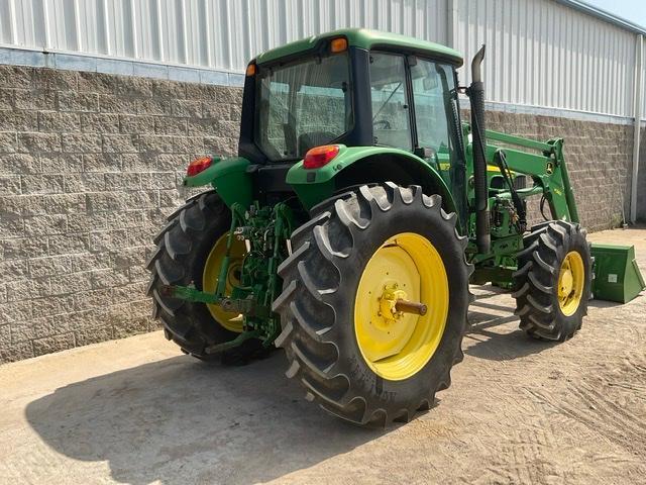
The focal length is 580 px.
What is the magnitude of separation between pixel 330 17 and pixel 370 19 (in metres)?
0.86

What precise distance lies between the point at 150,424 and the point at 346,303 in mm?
1531

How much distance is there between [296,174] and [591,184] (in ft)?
36.5

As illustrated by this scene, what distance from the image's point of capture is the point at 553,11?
1141 cm

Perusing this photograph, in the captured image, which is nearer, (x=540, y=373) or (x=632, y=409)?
(x=632, y=409)

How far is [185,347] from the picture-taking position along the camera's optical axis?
4445mm

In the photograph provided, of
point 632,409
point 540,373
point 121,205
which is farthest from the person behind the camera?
point 121,205

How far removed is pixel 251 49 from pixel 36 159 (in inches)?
106

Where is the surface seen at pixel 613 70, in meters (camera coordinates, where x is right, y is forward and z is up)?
(6.73, 13.46, 3.99)

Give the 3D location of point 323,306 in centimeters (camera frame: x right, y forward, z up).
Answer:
(0, 308, -34)

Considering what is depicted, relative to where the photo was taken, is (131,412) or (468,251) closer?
(131,412)

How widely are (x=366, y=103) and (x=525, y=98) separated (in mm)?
8345

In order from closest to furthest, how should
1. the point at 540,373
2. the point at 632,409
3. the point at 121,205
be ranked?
the point at 632,409 → the point at 540,373 → the point at 121,205

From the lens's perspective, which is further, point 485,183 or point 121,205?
point 121,205

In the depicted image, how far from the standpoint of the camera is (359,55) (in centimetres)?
362

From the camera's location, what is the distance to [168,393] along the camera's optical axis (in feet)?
13.6

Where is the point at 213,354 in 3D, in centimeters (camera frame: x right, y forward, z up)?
(-85, 453, -87)

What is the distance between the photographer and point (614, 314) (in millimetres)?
5918

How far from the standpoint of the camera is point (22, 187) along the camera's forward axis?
16.0 ft

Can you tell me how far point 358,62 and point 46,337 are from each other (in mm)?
3621

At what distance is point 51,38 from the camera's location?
5059 millimetres

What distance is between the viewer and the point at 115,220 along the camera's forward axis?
5.48m

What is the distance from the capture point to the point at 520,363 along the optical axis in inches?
182
